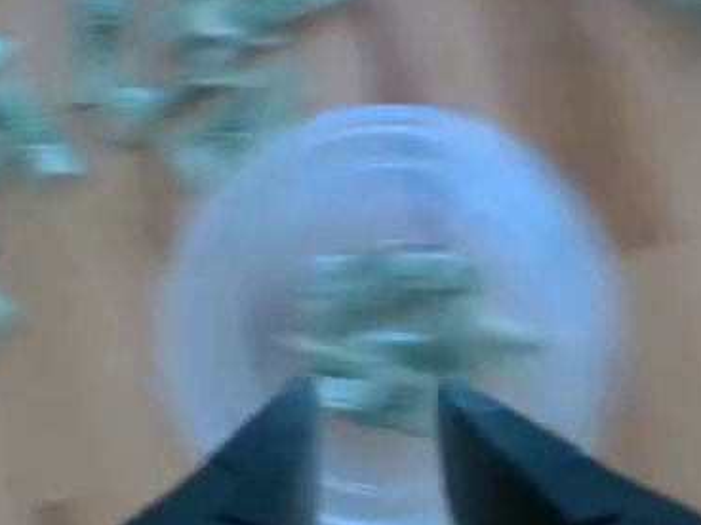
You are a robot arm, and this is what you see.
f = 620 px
The 3D distance between the surface at (656, 19) and the surface at (530, 75) comes to 1.9in.
From the surface at (202, 56) to the surface at (252, 122) it is 1.4in.
From where the picture was taken, the surface at (656, 19) is about 9.3in away.
In this image, the depth of the surface at (252, 122) is roughly 9.7in.
In camera coordinates, the surface at (530, 75) has a depth of 9.4in.
The actual distance between the surface at (589, 208) and the surface at (473, 19) is close to 3.3in.
